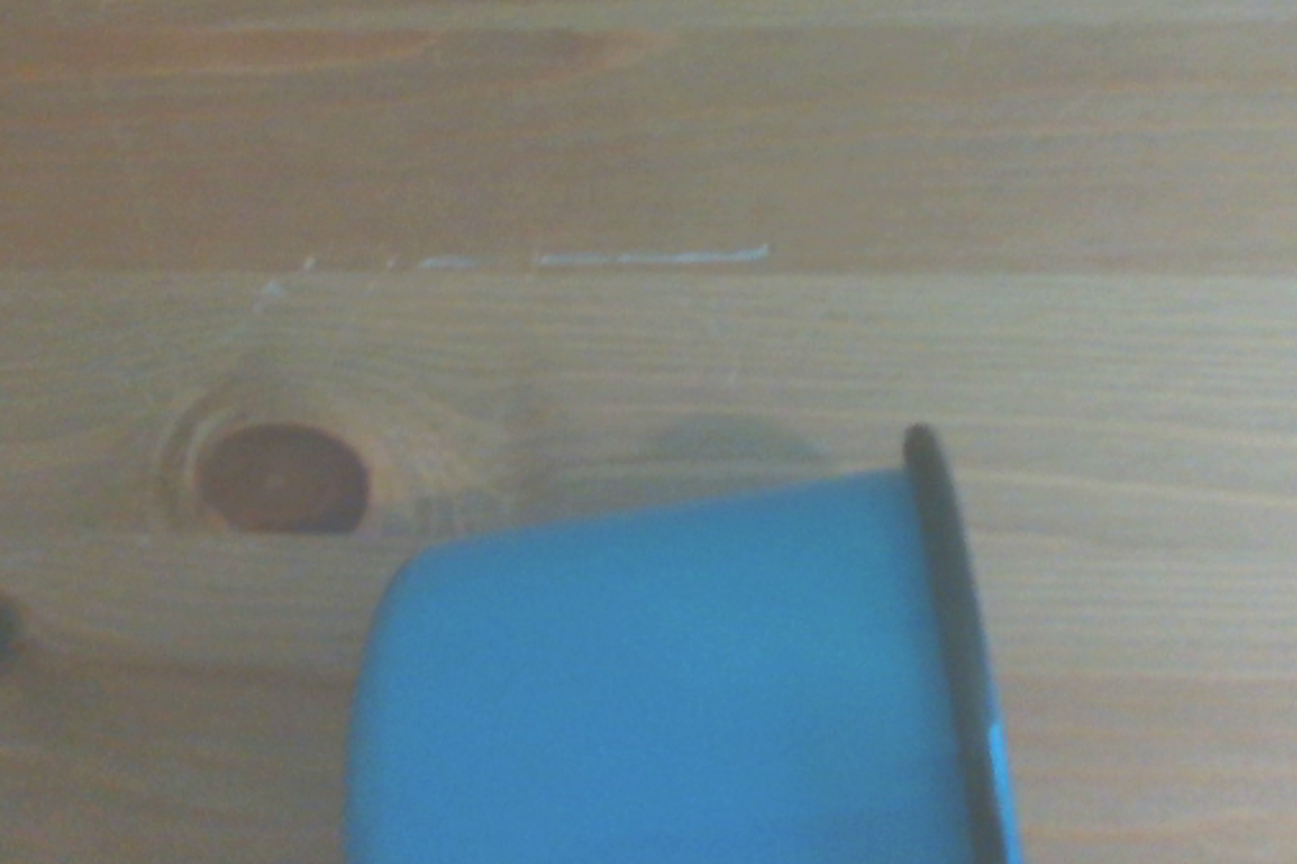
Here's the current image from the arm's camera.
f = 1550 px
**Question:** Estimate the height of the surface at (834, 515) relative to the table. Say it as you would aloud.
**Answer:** sixty-nine millimetres

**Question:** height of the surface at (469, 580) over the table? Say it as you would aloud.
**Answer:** sixty-three millimetres

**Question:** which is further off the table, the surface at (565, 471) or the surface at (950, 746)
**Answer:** the surface at (950, 746)

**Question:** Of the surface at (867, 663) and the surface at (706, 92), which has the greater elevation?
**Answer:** the surface at (867, 663)

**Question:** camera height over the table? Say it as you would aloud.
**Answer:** two hundred seventy-six millimetres

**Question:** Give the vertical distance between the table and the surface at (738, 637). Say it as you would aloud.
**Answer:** seventy-nine millimetres

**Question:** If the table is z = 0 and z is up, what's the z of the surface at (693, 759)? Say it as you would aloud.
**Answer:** eighty-three millimetres

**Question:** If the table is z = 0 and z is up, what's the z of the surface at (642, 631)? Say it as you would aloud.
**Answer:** seventy-six millimetres

